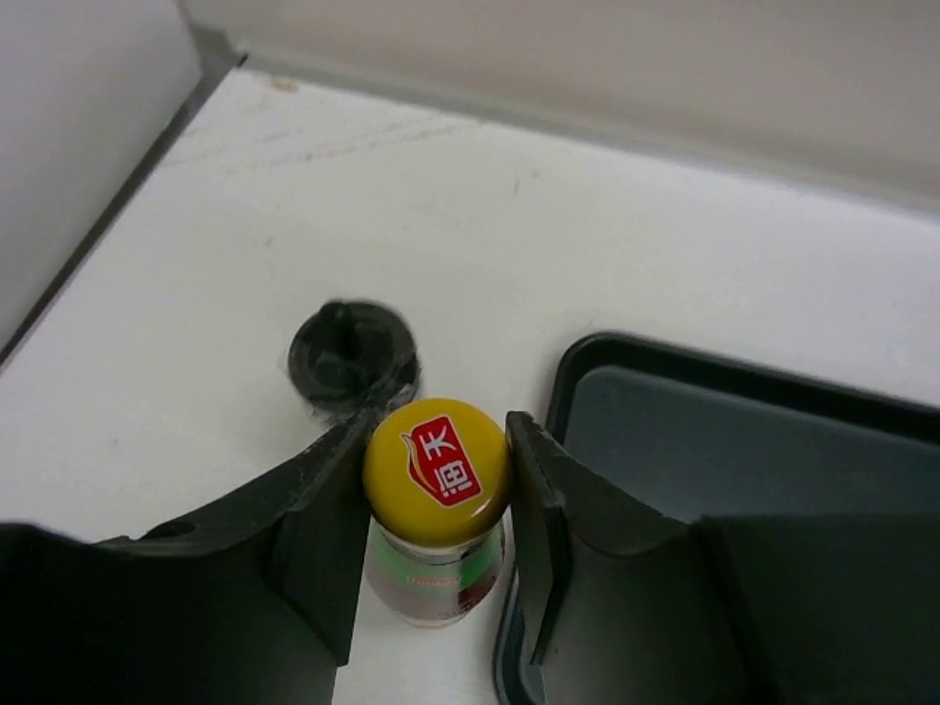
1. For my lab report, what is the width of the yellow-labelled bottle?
~2.7 centimetres
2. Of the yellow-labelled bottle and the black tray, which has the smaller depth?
The yellow-labelled bottle
